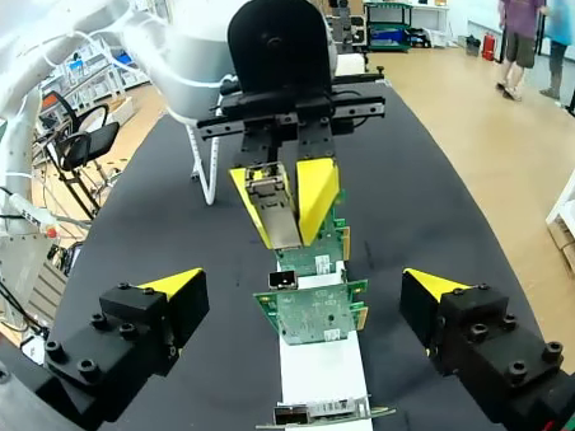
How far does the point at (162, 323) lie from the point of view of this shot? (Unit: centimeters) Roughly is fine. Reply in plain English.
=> Along the camera's viewing axis, the point at (162, 323) is 7 cm out.
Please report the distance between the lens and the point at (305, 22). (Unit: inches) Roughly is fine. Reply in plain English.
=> The range from the camera to the point at (305, 22) is 6 in.
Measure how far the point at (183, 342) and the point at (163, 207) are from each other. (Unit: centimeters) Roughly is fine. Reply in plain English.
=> Between the point at (183, 342) and the point at (163, 207), the distance is 40 cm.
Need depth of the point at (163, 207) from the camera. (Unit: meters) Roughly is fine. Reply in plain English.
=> Measured from the camera, the point at (163, 207) is 0.44 m away.
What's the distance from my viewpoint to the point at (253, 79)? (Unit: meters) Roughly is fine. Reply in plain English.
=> The point at (253, 79) has a depth from the camera of 0.18 m.
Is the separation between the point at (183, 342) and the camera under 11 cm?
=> Yep.
